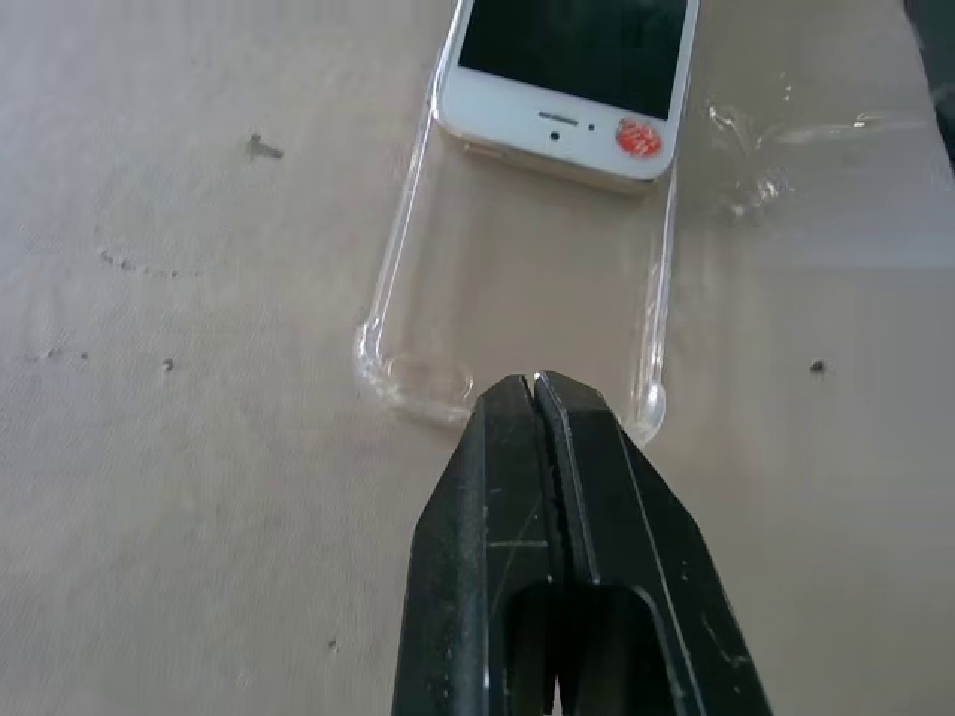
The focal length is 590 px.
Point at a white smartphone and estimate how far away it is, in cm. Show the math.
Pixel: (575, 82)
Edge pixels: (441, 61), (685, 94)
Size in the image = sqrt((685 - 441)^2 + (94 - 61)^2) = 246 px
Real size ≈ 6.0 cm
Distance = focal length * real size / size in the image = 590 * 6.0 / 246 = 14.4 cm
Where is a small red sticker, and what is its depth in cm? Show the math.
Pixel: (637, 140)
Edge pixels: (616, 131), (662, 149)
Size in the image = sqrt((662 - 616)^2 + (149 - 131)^2) = 49 px
Real size ≈ 1.2 cm
Distance = focal length * real size / size in the image = 590 * 1.2 / 49 = 14.4 cm
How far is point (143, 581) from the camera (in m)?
0.106
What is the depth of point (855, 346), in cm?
14.4
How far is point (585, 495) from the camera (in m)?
0.064
